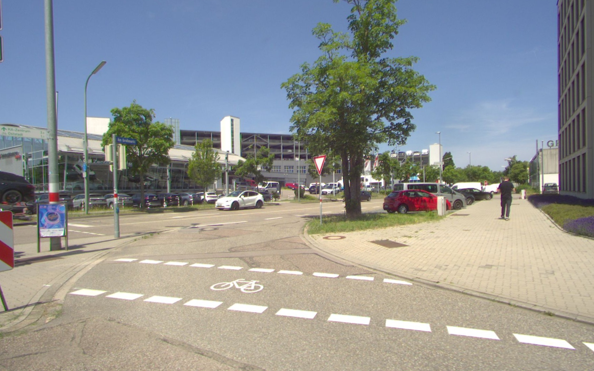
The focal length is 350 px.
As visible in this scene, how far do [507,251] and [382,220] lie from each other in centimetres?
660

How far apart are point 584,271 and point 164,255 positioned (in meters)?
8.96

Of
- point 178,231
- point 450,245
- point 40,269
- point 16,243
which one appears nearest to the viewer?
point 16,243

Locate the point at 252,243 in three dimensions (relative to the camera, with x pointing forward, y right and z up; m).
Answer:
(10.64, -1.38, -1.73)

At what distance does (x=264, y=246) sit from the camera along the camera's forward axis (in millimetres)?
10069

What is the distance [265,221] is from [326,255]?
983cm

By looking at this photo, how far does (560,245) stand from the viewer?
8.70 metres

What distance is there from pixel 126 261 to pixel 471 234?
10.1 m

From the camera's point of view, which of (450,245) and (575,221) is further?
(575,221)

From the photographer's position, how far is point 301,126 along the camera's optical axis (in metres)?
19.1

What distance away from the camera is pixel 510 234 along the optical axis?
1069 centimetres

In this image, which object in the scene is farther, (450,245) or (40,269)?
(450,245)

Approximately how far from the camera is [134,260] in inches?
313

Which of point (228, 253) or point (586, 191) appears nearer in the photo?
point (228, 253)

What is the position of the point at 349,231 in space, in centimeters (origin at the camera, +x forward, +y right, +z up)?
(1289, 199, -164)

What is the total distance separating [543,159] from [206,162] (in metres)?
56.6

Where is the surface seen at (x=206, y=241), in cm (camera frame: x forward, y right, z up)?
(1097, -287, -173)

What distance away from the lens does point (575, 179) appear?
33082 millimetres

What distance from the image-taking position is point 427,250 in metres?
8.71

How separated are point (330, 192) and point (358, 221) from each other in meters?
44.8

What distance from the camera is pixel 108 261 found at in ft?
25.6

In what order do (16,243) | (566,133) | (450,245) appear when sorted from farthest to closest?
(566,133) → (450,245) → (16,243)

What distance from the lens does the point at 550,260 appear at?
7303 millimetres
